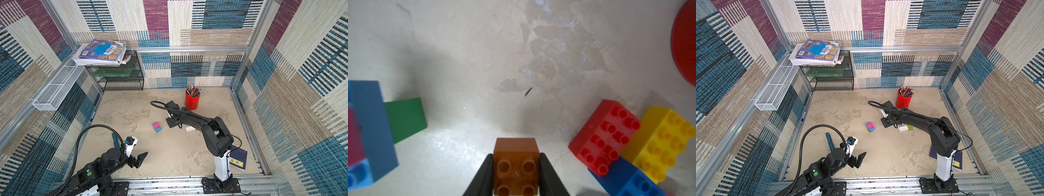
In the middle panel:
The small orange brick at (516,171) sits 0.010 m from the gripper's fingertips.
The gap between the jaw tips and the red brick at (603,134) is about 0.089 m.
